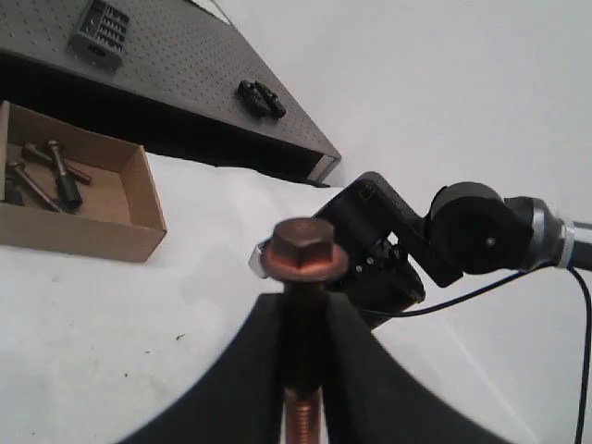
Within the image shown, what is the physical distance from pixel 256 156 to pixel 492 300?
490mm

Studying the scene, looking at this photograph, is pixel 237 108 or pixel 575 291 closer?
pixel 575 291

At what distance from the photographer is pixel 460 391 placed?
0.691 m

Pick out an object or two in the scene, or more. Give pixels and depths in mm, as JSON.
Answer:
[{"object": "copper-coloured bolt", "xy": [298, 261], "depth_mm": 98}, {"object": "cardboard box", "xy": [87, 238], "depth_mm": 425}]

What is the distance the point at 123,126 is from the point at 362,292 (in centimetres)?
47.2

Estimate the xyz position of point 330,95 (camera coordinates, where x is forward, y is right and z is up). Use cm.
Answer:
(107.1, 7.9, 25.0)

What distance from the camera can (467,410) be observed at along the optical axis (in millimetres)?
666

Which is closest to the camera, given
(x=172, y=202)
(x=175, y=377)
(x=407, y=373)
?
(x=407, y=373)

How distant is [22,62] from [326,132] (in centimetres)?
66.7

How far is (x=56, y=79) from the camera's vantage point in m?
0.564

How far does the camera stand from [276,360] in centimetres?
8.8

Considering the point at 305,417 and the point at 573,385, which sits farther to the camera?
the point at 573,385

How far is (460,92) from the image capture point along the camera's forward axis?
86.3 cm

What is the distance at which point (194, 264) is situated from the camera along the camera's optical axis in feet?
1.735

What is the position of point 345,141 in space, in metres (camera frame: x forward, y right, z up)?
(1.036, 0.111, 0.137)

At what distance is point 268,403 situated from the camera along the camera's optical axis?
0.073 meters

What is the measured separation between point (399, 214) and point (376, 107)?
2.293ft

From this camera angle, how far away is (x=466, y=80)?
85.7 centimetres
